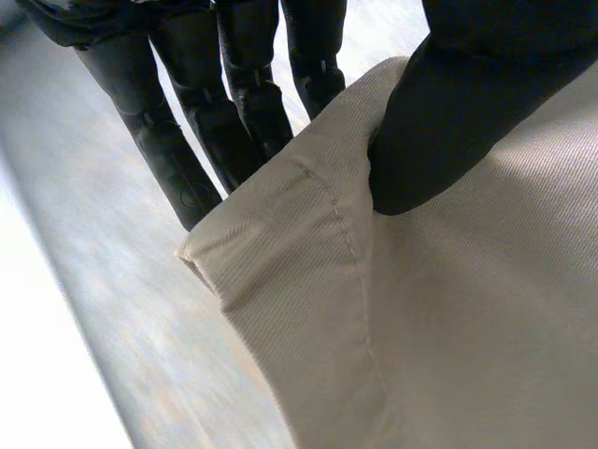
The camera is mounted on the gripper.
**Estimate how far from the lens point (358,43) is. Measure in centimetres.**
73.2 cm, roughly.

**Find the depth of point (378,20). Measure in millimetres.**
726 mm.

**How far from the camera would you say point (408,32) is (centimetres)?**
About 70.1 cm from the camera.

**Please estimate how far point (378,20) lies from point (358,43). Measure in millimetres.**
It's about 61 mm.

